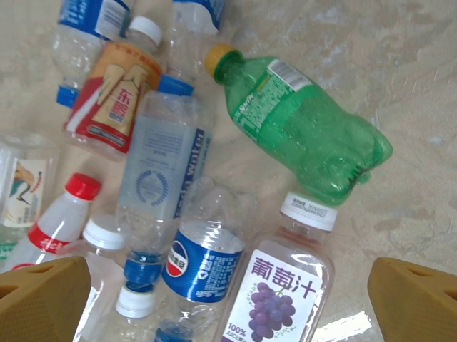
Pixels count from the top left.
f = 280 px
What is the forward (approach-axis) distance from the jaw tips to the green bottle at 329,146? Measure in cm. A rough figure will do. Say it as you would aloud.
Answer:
Nine centimetres.
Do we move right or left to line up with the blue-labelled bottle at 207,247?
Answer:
Left.
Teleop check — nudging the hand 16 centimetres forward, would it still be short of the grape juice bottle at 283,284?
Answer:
No.
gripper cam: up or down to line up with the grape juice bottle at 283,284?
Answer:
Down.
